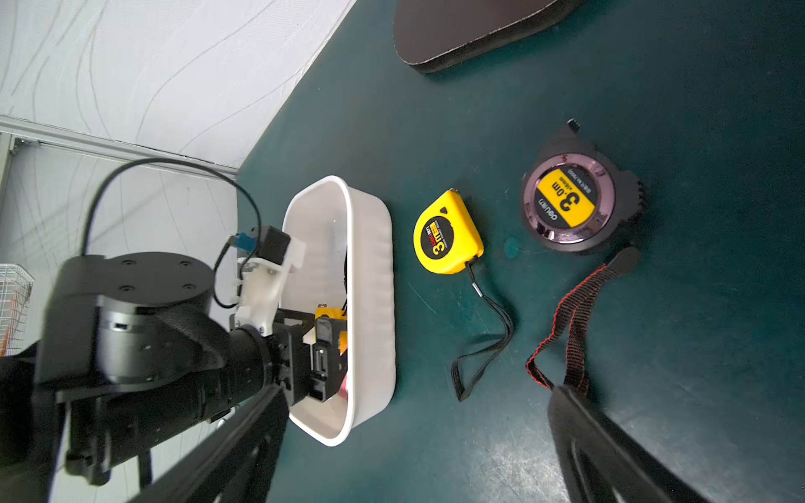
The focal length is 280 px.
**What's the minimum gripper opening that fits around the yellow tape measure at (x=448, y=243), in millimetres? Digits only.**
55

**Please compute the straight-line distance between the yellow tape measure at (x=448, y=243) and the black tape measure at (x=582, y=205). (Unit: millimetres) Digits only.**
101

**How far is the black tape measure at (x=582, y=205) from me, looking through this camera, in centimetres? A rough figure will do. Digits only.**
16

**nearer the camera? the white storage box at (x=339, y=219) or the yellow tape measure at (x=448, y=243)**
yellow tape measure

